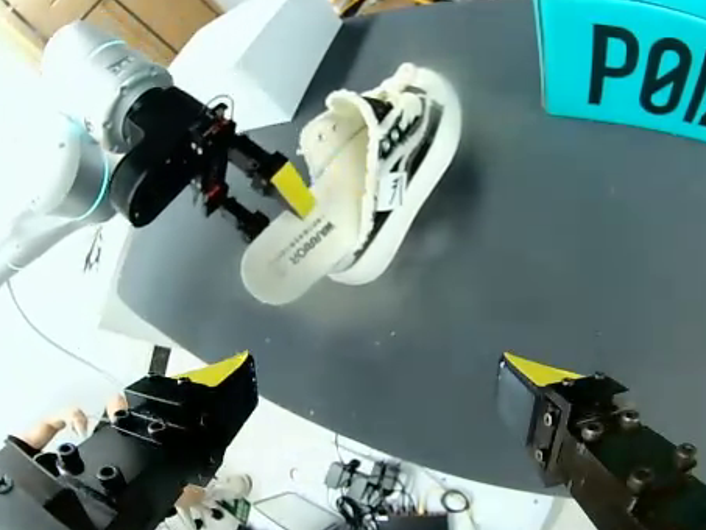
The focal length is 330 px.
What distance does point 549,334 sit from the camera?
0.762ft

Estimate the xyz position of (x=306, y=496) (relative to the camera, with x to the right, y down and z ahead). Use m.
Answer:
(-0.181, 0.817, 0.946)

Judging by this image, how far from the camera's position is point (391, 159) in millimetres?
277

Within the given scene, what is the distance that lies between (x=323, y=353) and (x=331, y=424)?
74mm

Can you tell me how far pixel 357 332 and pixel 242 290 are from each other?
0.17 metres

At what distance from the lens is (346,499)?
83.3 centimetres

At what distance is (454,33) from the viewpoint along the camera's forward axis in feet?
1.31

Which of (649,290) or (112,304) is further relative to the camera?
(112,304)

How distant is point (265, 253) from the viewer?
0.26 metres

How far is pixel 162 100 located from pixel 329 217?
7.29 inches

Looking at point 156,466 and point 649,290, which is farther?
point 649,290

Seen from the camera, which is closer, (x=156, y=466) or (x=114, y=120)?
(x=156, y=466)

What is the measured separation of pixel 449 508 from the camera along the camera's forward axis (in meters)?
0.71

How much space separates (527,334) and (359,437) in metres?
0.18

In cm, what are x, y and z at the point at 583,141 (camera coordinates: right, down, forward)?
(23.8, -12.7, 26.3)

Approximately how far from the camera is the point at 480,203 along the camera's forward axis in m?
0.30

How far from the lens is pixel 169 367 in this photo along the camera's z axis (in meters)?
1.54

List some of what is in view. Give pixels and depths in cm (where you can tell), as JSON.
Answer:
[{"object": "shoebox", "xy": [689, 94]}, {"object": "shoe", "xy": [363, 187], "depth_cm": 28.9}]
